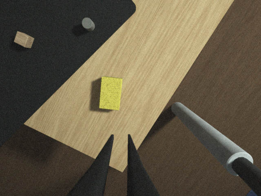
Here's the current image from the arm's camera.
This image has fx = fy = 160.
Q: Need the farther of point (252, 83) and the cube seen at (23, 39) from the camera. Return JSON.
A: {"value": "point (252, 83)"}
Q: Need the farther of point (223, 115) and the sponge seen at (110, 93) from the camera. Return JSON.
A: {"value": "point (223, 115)"}
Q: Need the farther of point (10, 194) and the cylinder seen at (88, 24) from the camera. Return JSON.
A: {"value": "point (10, 194)"}
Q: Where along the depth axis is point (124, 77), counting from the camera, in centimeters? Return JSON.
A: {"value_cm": 47.1}
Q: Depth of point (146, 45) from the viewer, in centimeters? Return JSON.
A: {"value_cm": 45.2}
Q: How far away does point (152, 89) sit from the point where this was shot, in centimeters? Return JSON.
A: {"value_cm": 48.1}
